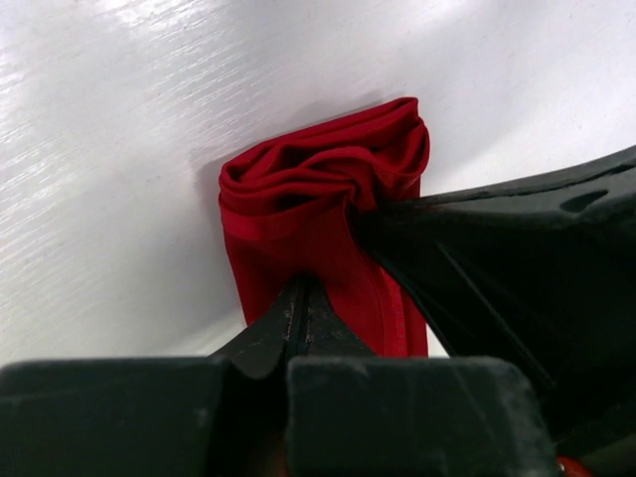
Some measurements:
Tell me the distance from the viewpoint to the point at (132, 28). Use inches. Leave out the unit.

3.8

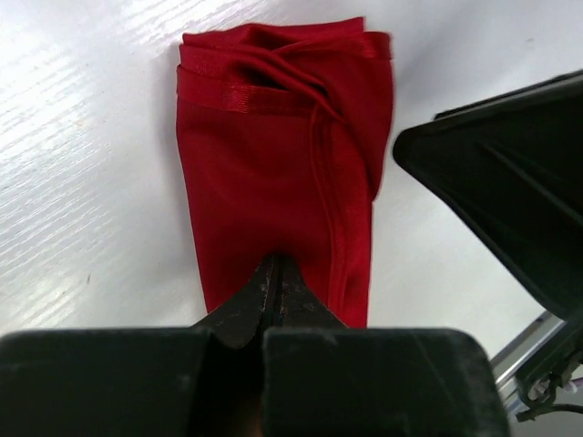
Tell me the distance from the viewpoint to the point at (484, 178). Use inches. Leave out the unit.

4.5

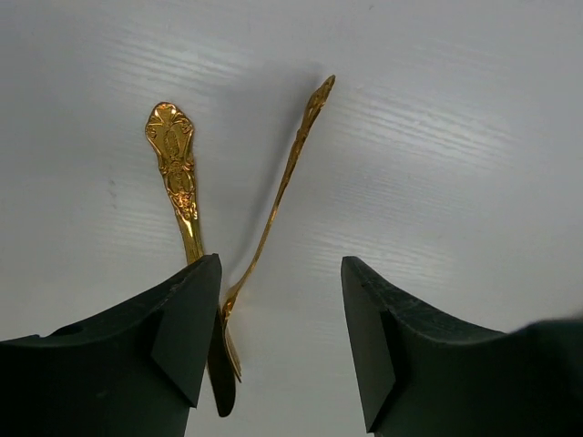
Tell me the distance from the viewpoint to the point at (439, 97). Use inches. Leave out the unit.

8.6

